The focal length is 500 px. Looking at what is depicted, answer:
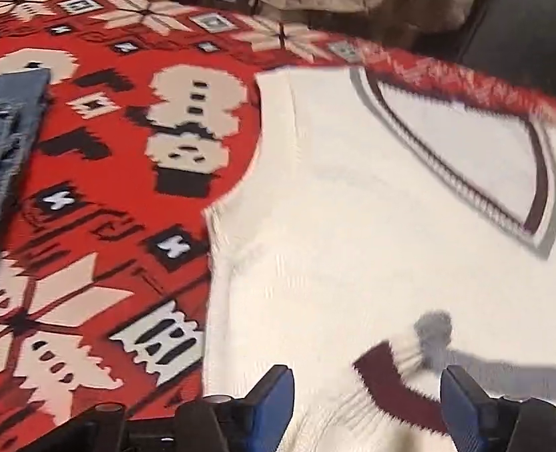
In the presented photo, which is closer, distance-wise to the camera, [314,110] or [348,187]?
[348,187]

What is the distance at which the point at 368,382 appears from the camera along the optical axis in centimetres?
20.0

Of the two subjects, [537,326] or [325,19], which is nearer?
[537,326]

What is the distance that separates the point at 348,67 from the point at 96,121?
0.22 meters

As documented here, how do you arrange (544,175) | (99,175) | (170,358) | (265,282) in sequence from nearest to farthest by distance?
(170,358), (265,282), (99,175), (544,175)

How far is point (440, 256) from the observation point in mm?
272

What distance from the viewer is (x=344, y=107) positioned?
1.180 ft

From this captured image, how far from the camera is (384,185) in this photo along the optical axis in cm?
30.4

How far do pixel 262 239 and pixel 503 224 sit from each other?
16.8 centimetres

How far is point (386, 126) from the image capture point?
0.36m

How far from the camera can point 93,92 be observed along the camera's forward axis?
31.4 centimetres

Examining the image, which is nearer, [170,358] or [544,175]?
[170,358]

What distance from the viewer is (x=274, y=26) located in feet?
1.49

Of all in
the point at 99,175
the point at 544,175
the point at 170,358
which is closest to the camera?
the point at 170,358

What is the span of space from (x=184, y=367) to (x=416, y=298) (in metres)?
0.12

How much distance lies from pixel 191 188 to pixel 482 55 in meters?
1.55

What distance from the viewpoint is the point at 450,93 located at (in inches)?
17.71

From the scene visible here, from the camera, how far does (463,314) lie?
244mm

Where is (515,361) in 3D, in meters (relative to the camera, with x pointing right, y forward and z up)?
(0.121, 0.227, -0.070)

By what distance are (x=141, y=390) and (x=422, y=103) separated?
33.1 cm

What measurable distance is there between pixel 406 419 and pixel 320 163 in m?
0.17

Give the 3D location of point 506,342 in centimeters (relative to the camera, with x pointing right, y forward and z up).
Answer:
(11.8, 23.5, -6.1)

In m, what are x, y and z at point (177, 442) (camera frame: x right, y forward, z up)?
(-0.020, 0.084, -0.039)
